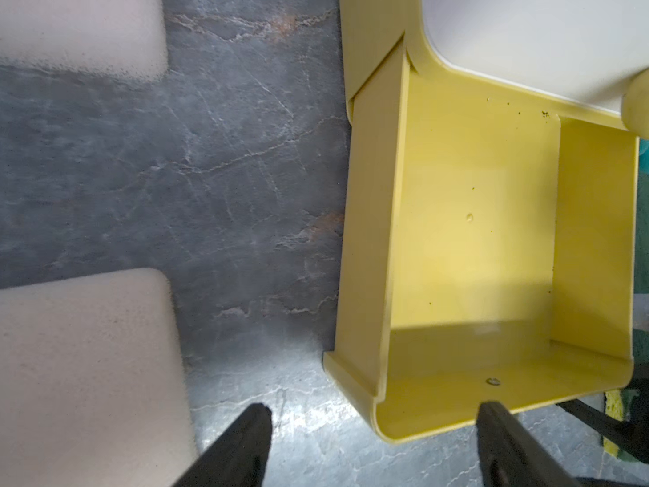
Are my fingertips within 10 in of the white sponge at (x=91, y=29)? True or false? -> true
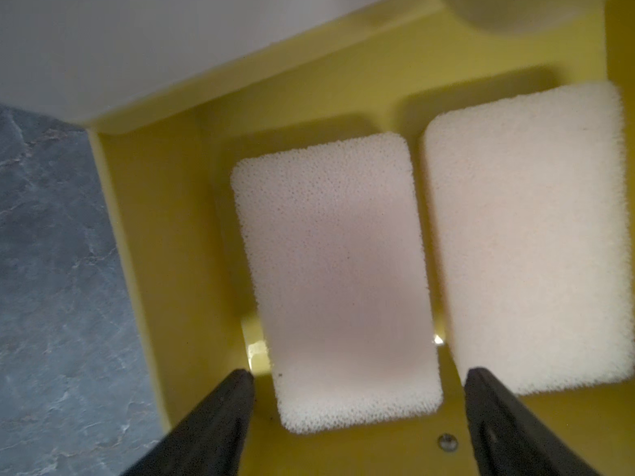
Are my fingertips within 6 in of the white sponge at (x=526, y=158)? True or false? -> true
